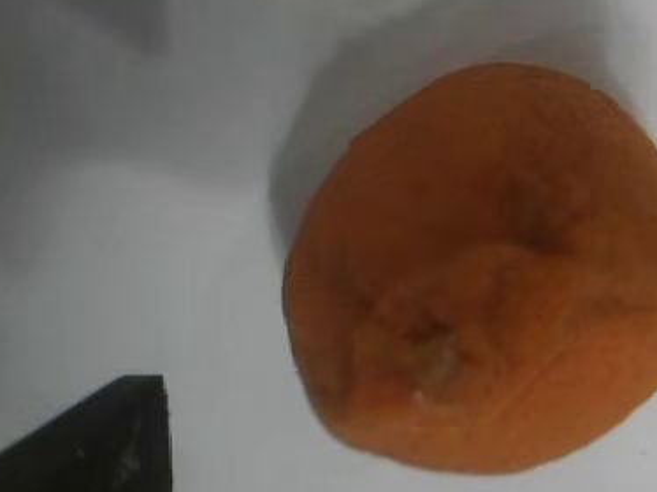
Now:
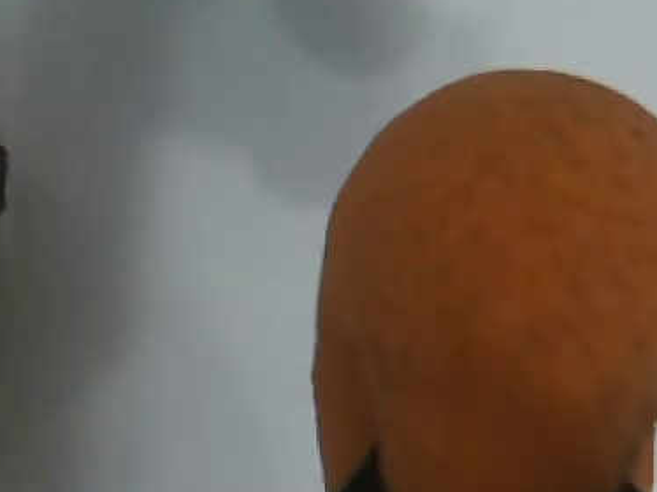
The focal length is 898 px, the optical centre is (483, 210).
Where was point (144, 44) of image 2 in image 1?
out of view
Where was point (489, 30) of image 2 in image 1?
out of view
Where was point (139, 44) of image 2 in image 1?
out of view
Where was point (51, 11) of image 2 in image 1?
out of view
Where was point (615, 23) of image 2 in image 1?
out of view
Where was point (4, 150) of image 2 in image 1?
out of view
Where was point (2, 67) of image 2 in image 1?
out of view
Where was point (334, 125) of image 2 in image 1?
out of view
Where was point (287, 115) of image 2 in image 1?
out of view
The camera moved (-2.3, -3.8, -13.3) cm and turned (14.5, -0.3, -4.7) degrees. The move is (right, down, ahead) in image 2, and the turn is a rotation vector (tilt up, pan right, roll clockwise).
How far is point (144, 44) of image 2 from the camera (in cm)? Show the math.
In image 1: out of view, so can't triangulate
Estimated depth ≈ 36.2 cm
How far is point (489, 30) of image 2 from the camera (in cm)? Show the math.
In image 1: out of view, so can't triangulate
Estimated depth ≈ 35.1 cm
